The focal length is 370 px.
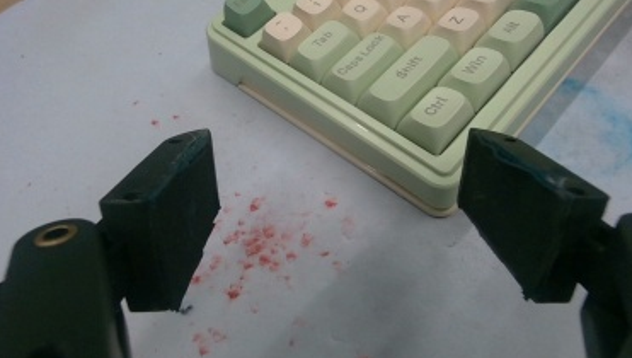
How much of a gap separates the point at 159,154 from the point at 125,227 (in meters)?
0.025

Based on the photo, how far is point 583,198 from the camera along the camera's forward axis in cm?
7.0

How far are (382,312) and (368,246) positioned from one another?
2.4 centimetres

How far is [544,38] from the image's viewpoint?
141 mm

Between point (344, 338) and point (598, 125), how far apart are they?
125mm

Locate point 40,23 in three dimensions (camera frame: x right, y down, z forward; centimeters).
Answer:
(-21.0, -11.9, 28.2)

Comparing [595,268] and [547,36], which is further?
[547,36]

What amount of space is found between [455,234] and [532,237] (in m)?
0.052

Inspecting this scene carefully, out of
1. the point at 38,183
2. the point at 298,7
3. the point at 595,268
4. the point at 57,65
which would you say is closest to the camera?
the point at 595,268

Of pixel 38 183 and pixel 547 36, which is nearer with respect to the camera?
pixel 547 36

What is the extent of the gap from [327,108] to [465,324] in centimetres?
9.0

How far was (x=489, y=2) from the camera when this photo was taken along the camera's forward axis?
14.4 centimetres

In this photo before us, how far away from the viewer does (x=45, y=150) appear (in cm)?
20.3

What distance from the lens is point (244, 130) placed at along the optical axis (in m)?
0.179

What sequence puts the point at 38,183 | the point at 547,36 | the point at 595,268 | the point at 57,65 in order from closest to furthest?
the point at 595,268 < the point at 547,36 < the point at 38,183 < the point at 57,65

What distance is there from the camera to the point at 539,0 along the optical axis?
140 millimetres

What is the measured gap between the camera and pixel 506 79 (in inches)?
5.32

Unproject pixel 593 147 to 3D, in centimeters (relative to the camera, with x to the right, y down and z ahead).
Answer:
(10.4, -1.2, 13.6)

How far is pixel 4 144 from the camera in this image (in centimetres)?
21.4

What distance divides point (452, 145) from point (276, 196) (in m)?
0.072

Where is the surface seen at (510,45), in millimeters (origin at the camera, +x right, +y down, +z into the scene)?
(71, -49, 133)

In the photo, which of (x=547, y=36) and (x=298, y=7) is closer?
(x=547, y=36)

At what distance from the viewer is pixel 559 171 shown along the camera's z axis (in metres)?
0.079
